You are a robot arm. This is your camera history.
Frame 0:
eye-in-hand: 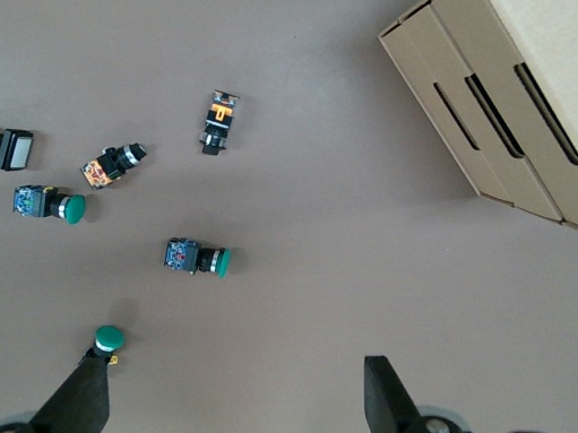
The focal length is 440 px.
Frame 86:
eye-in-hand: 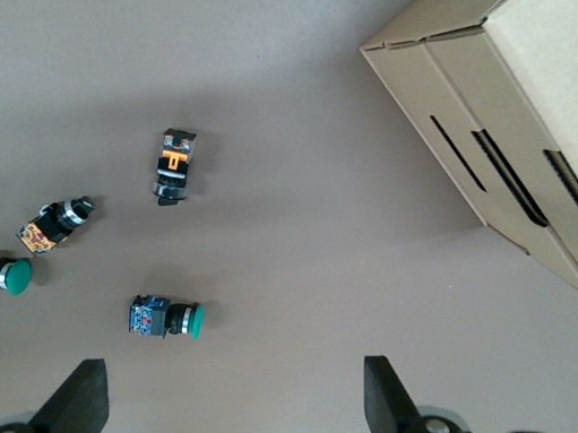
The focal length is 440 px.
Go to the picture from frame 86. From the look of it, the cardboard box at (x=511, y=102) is 22.5 cm from the camera.
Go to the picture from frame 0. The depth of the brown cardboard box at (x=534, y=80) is 31.0 cm.
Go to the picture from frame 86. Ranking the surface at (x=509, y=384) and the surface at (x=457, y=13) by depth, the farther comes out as the surface at (x=509, y=384).
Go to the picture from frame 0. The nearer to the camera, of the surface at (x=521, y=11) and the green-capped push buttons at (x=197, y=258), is the surface at (x=521, y=11).
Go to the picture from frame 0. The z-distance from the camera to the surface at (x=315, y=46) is 53.1 cm.
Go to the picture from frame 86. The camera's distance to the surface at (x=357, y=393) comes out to 56.5 cm.
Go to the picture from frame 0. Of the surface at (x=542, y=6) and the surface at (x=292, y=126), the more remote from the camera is the surface at (x=292, y=126).
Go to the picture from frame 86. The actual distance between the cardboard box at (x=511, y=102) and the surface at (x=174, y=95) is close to 31.5 cm.
